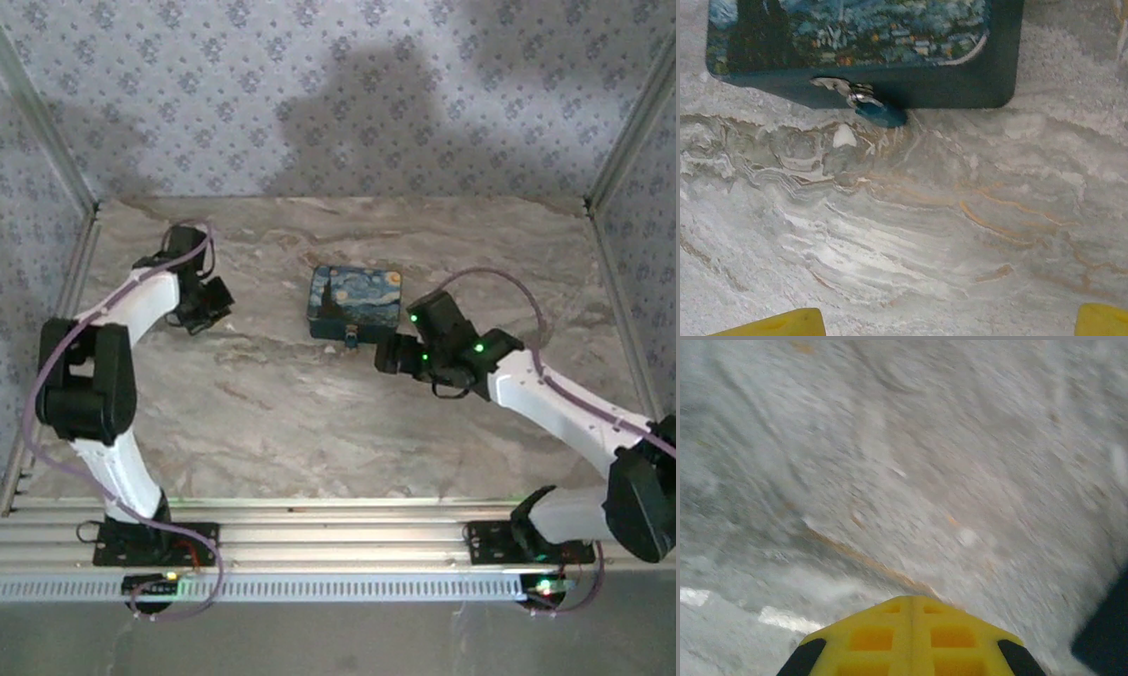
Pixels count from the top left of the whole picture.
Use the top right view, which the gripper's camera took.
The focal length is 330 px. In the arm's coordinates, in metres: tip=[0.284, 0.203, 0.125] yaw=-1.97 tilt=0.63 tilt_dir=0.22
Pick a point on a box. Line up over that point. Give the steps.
Box: pixel (929, 83)
Where the gripper would land: (1021, 267)
Offset right in the picture ~ -0.031 m
Offset up in the picture ~ 0.097 m
Picture right, in the arm's axes = (cos(yaw), sin(yaw)) = (cos(-1.97), sin(-1.97)) = (-0.389, -0.921)
Picture up, in the arm's axes = (-sin(yaw), cos(yaw)) = (0.921, -0.389)
Move = offset right * picture right + offset up * picture up = -0.031 * (-0.389, -0.921) + 0.097 * (0.921, -0.389) = (0.101, -0.009) m
New position = tip + move = (0.284, 0.203) + (0.101, -0.009) = (0.385, 0.194) m
Distance to move = sqrt(0.101**2 + (-0.009)**2) = 0.101 m
Lined up before moving (within 0.02 m)? 0.101 >= 0.02, so no
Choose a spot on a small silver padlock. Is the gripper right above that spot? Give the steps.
Small silver padlock: pixel (838, 86)
Where the gripper would land: (1021, 267)
Offset right in the picture ~ -0.083 m
Offset up in the picture ~ 0.103 m
Picture right, in the arm's axes = (cos(yaw), sin(yaw)) = (cos(-1.97), sin(-1.97)) = (-0.389, -0.921)
Picture up, in the arm's axes = (-sin(yaw), cos(yaw)) = (0.921, -0.389)
Move = offset right * picture right + offset up * picture up = -0.083 * (-0.389, -0.921) + 0.103 * (0.921, -0.389) = (0.127, 0.036) m
New position = tip + move = (0.284, 0.203) + (0.127, 0.036) = (0.411, 0.239) m
Distance to move = sqrt(0.127**2 + 0.036**2) = 0.132 m
Lined up (within 0.02 m)? 0.132 >= 0.02, so no
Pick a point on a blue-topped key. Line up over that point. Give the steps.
Blue-topped key: pixel (881, 113)
Where the gripper would land: (1021, 267)
Offset right in the picture ~ -0.079 m
Offset up in the picture ~ 0.097 m
Picture right, in the arm's axes = (cos(yaw), sin(yaw)) = (cos(-1.97), sin(-1.97)) = (-0.389, -0.921)
Picture up, in the arm's axes = (-sin(yaw), cos(yaw)) = (0.921, -0.389)
Move = offset right * picture right + offset up * picture up = -0.079 * (-0.389, -0.921) + 0.097 * (0.921, -0.389) = (0.120, 0.035) m
New position = tip + move = (0.284, 0.203) + (0.120, 0.035) = (0.404, 0.238) m
Distance to move = sqrt(0.120**2 + 0.035**2) = 0.125 m
Lined up before moving (within 0.02 m)? 0.125 >= 0.02, so no
